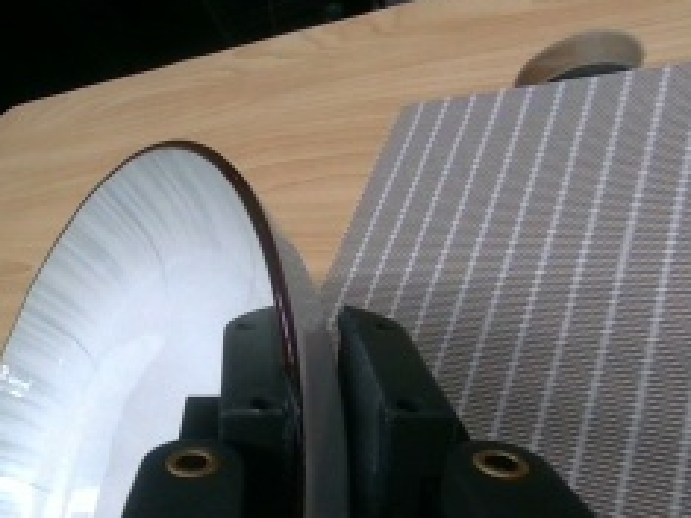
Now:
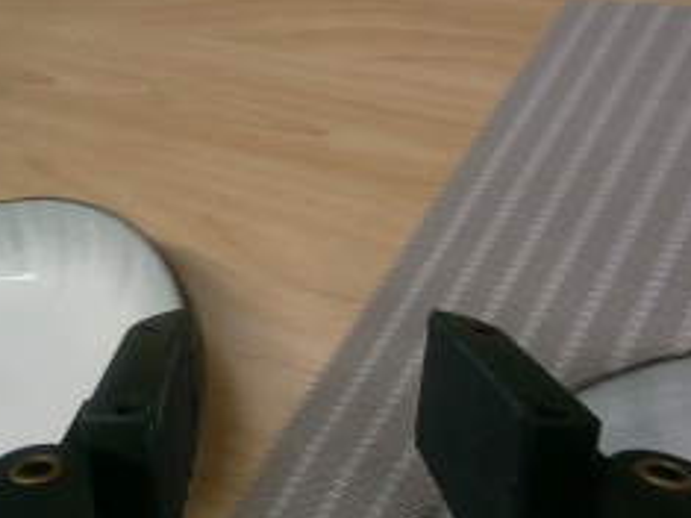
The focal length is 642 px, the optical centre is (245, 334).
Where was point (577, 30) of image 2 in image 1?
[411, 132]
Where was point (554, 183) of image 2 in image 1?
[403, 267]
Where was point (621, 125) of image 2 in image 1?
[450, 204]
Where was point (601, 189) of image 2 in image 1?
[439, 264]
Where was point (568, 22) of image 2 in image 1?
[404, 126]
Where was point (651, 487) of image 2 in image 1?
on the gripper
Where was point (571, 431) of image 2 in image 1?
on the gripper
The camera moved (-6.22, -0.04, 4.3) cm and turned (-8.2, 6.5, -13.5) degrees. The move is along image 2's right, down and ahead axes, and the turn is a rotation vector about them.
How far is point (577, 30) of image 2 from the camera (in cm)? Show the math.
Same point in image 1: (411, 132)
Lens distortion: small
With the camera's turn undone = (411, 132) rotated by (8.2, -6.5, 13.5) degrees = (396, 72)
Disparity in x = 396 - 577 = -181 px
Pixels from centre = 396 - 245 = 151 px
Depth = (focal length * move right - pixels from centre * move ahead) / disparity = (642 * (-6.22) - 151 * 4.3) / (-181) = (-3993.24 - 649.3) / (-181) = -4642.54 / (-181) = 25.6 cm
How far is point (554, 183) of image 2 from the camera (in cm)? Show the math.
Same point in image 1: (403, 267)
Lens distortion: small
With the camera's turn undone = (403, 267) rotated by (8.2, -6.5, 13.5) degrees = (353, 206)
Disparity in x = 353 - 554 = -201 px
Pixels from centre = 353 - 245 = 108 px
Depth = (focal length * move right - pixels from centre * move ahead) / disparity = (642 * (-6.22) - 108 * 4.3) / (-201) = (-3993.24 - 464.4) / (-201) = -4457.64 / (-201) = 22.2 cm
